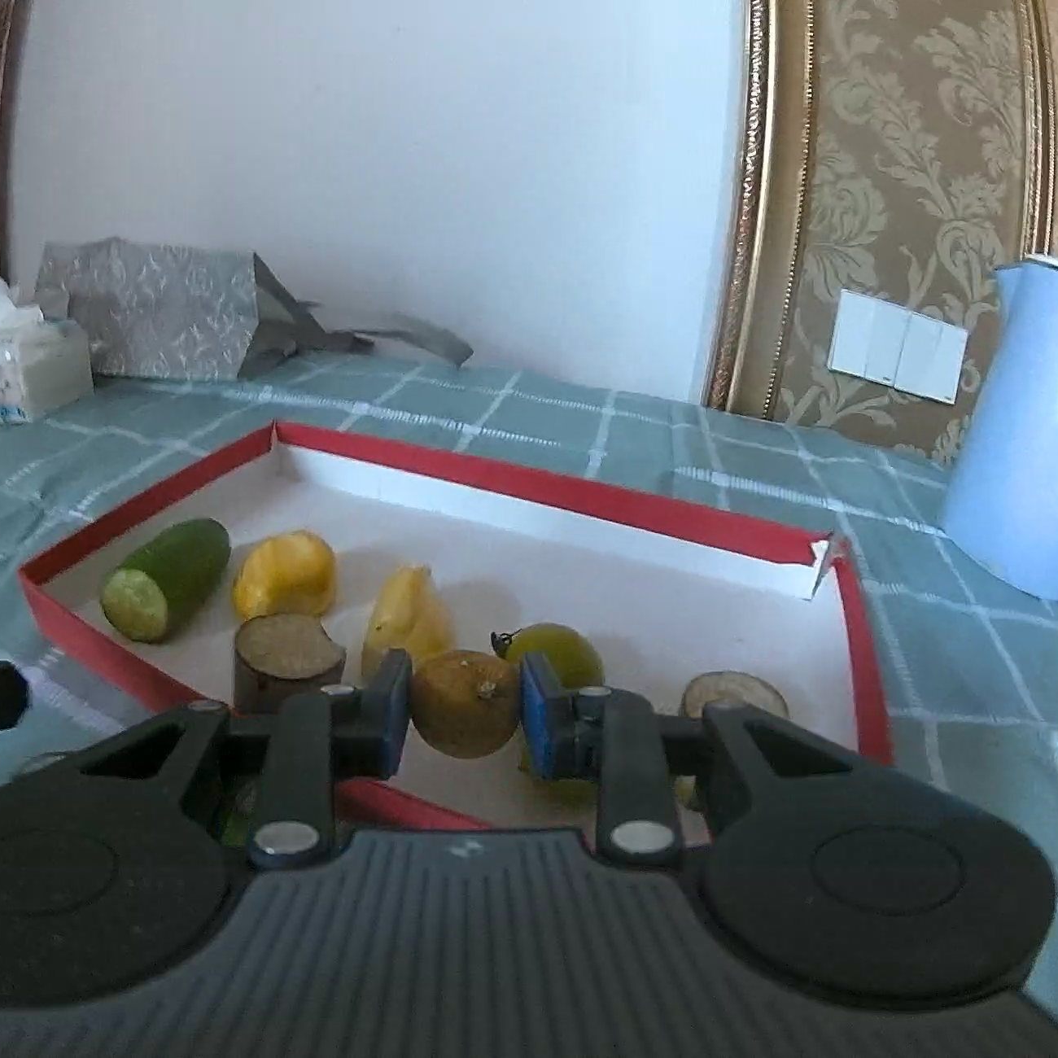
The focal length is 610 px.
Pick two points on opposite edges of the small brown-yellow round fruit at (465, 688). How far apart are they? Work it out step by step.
Real size ≈ 2.3 cm
Opposite edges: (465, 650), (465, 758)
Apparent size = 758 − 650 = 108 px
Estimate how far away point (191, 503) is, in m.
0.295
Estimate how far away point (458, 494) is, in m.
0.320
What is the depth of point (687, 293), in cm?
65.5
